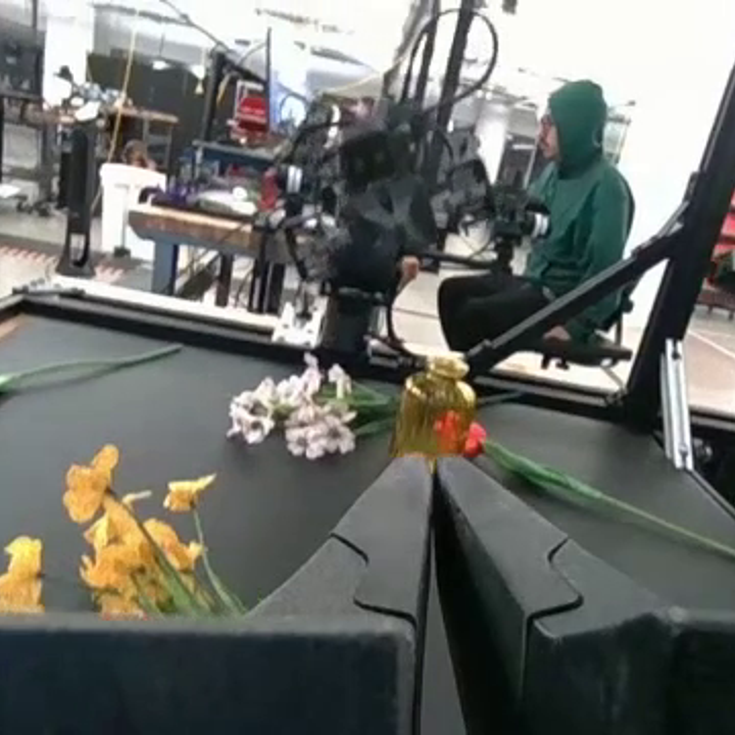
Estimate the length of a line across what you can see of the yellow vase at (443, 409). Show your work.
True size ~ 6.1 cm
Edge pixels: (400, 400), (474, 417)
Size in pixels = sqrt((474 - 400)**2 + (417 - 400)**2) = 76 px
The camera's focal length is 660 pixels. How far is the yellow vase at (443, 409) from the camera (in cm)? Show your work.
Depth = focal length * true size / size in pixels = 660 * 6.1 / 76 = 53.0 cm
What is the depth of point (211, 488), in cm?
47.1
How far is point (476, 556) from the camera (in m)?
0.076
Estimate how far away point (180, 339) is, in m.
0.742
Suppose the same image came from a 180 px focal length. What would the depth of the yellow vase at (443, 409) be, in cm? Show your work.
Depth = focal length * true size / size in pixels = 180 * 6.1 / 76 = 14.4 cm
